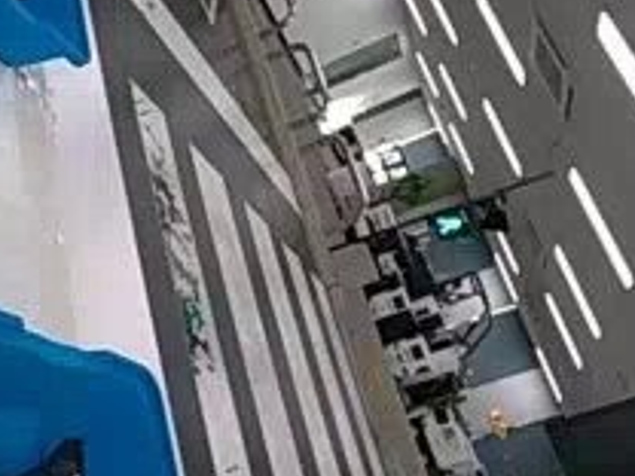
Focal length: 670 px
The spot at [563, 135] to the spot at [489, 263], how far? I need it in metres. Leave out the unit.
3.49

The spot at [312, 340] to the spot at [16, 340], how far? I need it in metres. Leave out the unit.
5.19

The spot at [175, 65] to the spot at [468, 321], how far? I need it in metres. Leave out the unit.
6.82

Which sits in front relative to the camera, the spot at [312, 340] or the spot at [175, 65]?
spot at [175, 65]

Depth estimate for the spot at [468, 321], please. I need it in metres. Leave out the unit.
10.09

From the camera, how far is the spot at [489, 263]? I need it in metres. Leave out the unit.
9.76

Camera distance of the spot at [563, 135]? I need it in metres. Leave out the unit.
6.53

